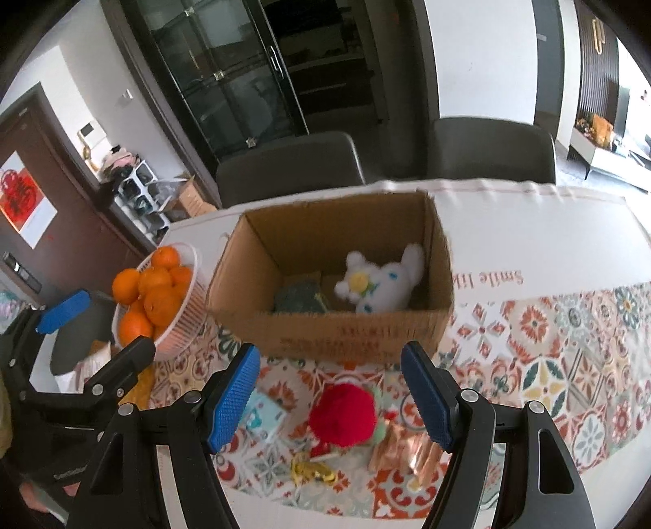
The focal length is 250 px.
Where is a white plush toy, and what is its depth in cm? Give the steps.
Location: (376, 289)
Edges: (335, 286), (422, 275)
Apparent span = √((422 - 335)² + (286 - 275)²) = 88 px
Physical span ≈ 10.9 cm
Distance = focal length · physical span / apparent span = 250 · 10.9 / 88 = 31.0 cm
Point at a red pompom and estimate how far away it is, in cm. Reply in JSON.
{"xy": [342, 419], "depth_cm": 21.9}
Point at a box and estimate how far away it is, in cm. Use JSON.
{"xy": [276, 245], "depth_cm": 34.8}
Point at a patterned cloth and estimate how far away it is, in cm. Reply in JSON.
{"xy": [525, 349], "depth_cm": 25.4}
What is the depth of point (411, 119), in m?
1.222
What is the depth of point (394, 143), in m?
1.398
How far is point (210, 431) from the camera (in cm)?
6.3
